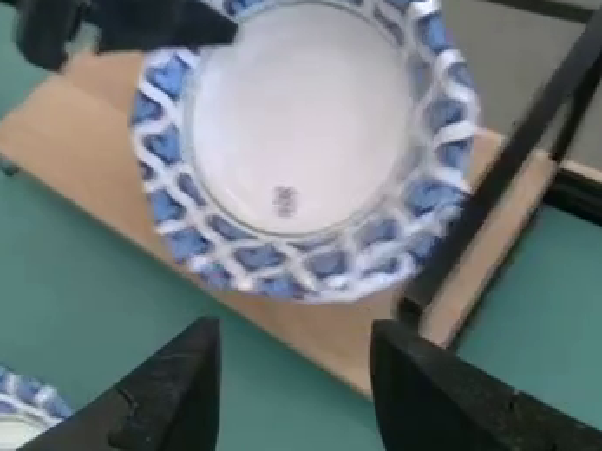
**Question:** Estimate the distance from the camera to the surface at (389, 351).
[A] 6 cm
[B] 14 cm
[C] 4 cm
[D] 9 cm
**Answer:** D

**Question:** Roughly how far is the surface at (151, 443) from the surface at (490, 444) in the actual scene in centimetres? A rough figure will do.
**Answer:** 4 cm

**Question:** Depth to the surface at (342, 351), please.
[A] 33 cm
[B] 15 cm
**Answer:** A

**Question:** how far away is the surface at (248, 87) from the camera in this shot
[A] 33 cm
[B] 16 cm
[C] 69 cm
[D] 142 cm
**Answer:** A

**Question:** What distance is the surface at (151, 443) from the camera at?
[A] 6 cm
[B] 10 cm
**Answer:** A

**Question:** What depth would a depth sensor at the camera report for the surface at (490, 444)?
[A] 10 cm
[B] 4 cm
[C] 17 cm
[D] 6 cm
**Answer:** D

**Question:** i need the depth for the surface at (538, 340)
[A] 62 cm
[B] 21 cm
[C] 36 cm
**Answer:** C

